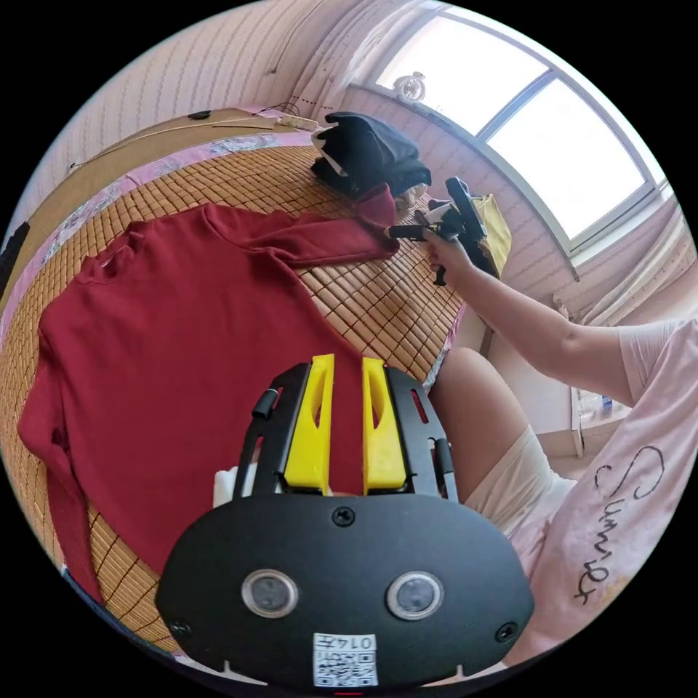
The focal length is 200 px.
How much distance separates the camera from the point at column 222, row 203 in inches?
11.4 inches.
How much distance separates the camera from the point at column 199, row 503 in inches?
5.9 inches.
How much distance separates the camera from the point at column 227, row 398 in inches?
7.9 inches.
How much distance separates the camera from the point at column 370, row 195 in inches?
14.9 inches.
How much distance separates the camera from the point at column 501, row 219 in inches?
18.7 inches.
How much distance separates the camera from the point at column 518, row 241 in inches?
33.9 inches.
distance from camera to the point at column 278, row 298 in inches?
10.4 inches.
